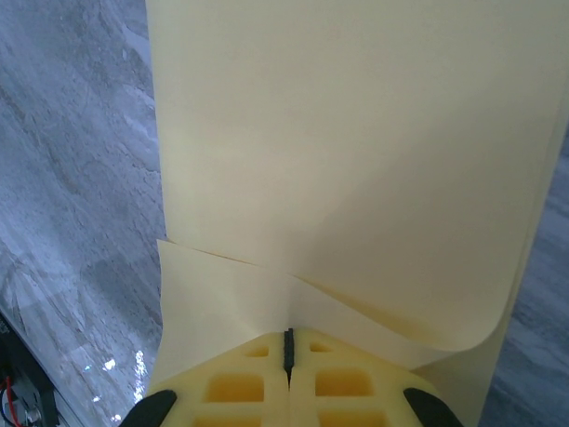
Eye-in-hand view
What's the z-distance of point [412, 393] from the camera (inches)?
~2.4 inches
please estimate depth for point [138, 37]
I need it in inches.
~4.1 inches
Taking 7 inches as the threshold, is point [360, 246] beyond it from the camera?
Nope
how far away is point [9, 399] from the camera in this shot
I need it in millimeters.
~336 millimeters
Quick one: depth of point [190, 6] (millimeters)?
~88 millimeters
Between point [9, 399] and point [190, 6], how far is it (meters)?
~0.407 meters
